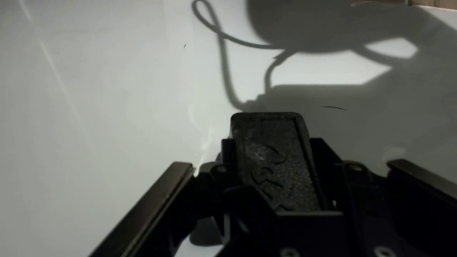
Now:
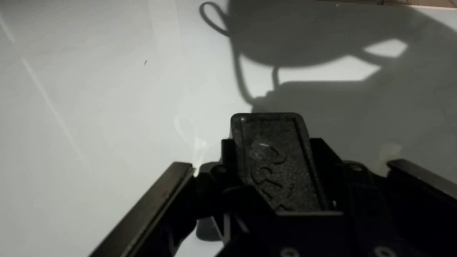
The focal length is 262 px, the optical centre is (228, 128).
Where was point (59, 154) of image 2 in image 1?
[104, 128]
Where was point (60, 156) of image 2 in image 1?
[106, 130]
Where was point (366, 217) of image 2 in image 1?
on the gripper
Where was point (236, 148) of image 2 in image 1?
on the gripper
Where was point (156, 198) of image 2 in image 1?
on the gripper
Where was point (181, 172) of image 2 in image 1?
on the gripper
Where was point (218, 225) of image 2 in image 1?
on the gripper
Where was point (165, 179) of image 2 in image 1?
on the gripper
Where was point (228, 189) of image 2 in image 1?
on the gripper
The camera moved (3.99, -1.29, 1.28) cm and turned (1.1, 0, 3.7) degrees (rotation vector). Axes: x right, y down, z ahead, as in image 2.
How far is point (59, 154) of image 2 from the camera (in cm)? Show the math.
Match in image 1: (104, 128)
Lens distortion: small
Corrected for the turn = (104, 128) rotated by (-1.1, 0, -3.7) degrees = (104, 141)
Parallax in x = 104 − 59 = 45 px
Pixels from centre = 104 − 228 = -124 px
Depth = (focal length × move right − pixels from centre × move ahead) ÷ parallax = (262 × 3.99 − (-124) × 1.28) ÷ 45 = (1045.38 − (-158.72)) ÷ 45 = 1204.1 ÷ 45 = 26.8 cm
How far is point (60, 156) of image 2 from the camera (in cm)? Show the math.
Match in image 1: (106, 130)
Lens distortion: small
Corrected for the turn = (106, 130) rotated by (-1.1, 0, -3.7) degrees = (106, 143)
Parallax in x = 106 − 60 = 46 px
Pixels from centre = 106 − 228 = -122 px
Depth = (focal length × move right − pixels from centre × move ahead) ÷ parallax = (262 × 3.99 − (-122) × 1.28) ÷ 46 = (1045.38 − (-156.16)) ÷ 46 = 1201.54 ÷ 46 = 26.1 cm
